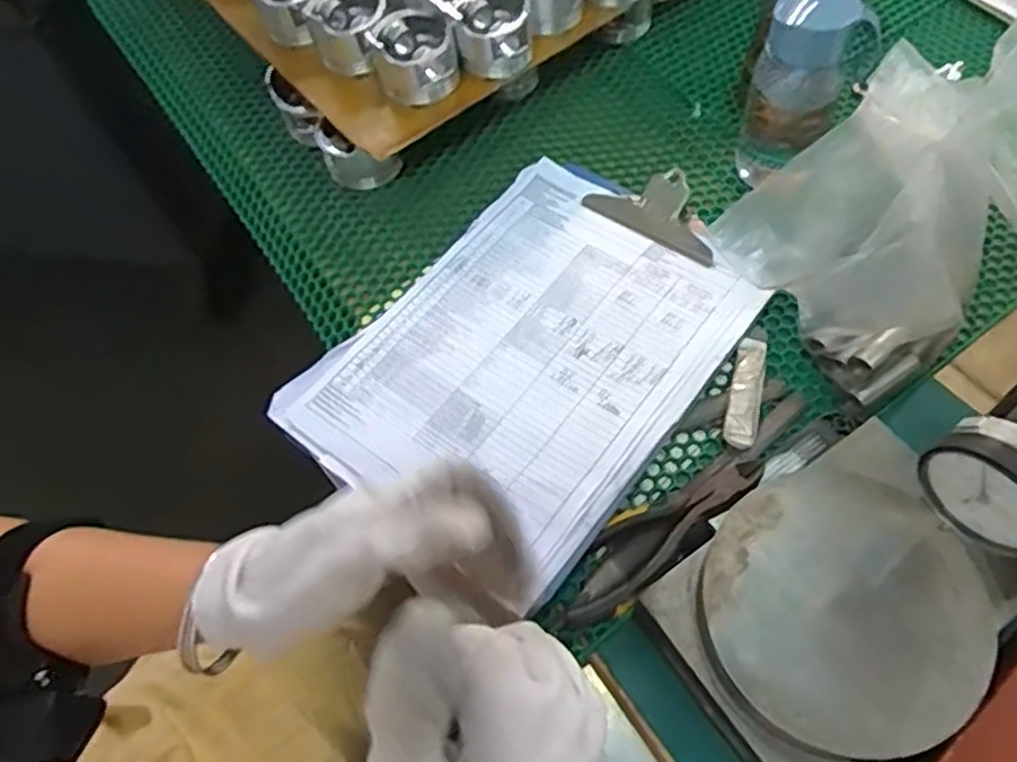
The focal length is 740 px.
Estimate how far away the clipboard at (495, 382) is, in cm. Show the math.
Edges: (575, 174), (347, 486)
True size ≈ 27.9 cm
Apparent size = √((575 - 347)² + (486 - 174)²) = 386 px
Depth = focal length · true size / apparent size = 740 · 27.9 / 386 = 53.5 cm
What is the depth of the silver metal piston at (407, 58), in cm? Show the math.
Edges: (412, 9), (412, 107)
True size ≈ 7.8 cm
Apparent size = 107 - 9 = 98 px
Depth = focal length · true size / apparent size = 740 · 7.8 / 98 = 58.9 cm
